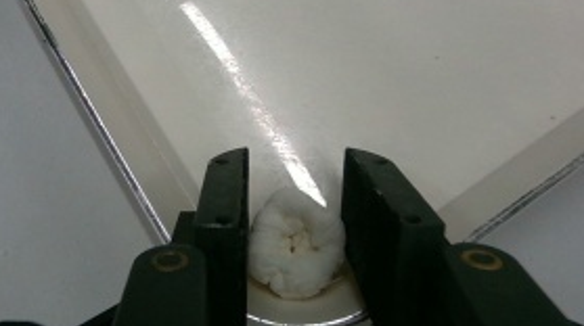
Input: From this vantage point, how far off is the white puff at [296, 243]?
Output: Its depth is about 8.6 centimetres.
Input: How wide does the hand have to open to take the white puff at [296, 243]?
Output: It measures about 1.8 centimetres.
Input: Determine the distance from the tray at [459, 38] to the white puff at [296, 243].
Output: The distance is about 8.2 centimetres.
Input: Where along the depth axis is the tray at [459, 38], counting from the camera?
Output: 12.8 centimetres or so.
